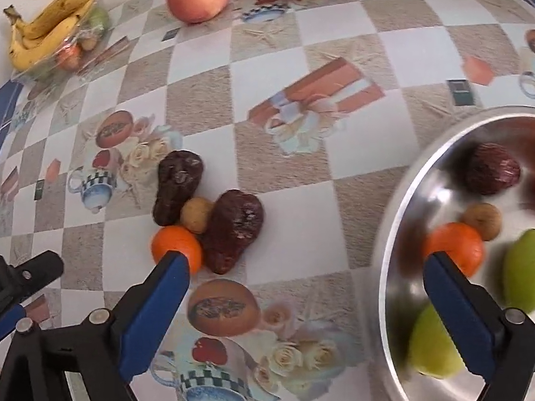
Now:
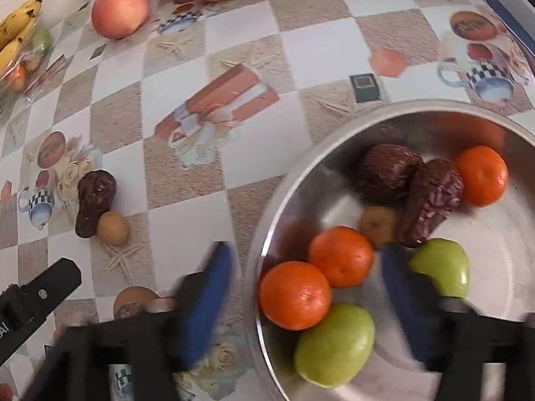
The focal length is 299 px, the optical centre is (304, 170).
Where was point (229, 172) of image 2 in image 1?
[335, 162]
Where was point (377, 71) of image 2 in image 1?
[470, 78]
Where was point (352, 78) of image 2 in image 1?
[449, 82]
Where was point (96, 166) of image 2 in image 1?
[175, 148]
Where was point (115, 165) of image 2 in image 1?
[199, 149]
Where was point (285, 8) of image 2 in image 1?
[378, 10]
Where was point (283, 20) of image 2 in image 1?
[378, 21]
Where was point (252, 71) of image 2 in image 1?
[355, 65]
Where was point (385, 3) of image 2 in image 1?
[469, 15]
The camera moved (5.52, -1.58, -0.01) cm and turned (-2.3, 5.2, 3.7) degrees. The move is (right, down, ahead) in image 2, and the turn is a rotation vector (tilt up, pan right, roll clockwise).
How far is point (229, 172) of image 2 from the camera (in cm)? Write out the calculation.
In image 1: (335, 162)
Lens distortion: small
With the camera's turn undone = (335, 162) rotated by (2.3, -5.2, -3.7) degrees = (307, 149)
Shift in x = 307 - 229 = 78 px
Pixels from centre = 307 - 304 = 3 px
Depth = (focal length · move right - pixels from centre · move ahead) / shift = (299 · 5.52 - 3 · (-0.01)) / 78 = (1650.48 - (-0.03)) / 78 = 1650.51 / 78 = 21.2 cm
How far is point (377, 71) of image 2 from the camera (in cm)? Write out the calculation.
In image 1: (470, 78)
Lens distortion: too large to triangulate
Estimated depth ≈ 22.0 cm
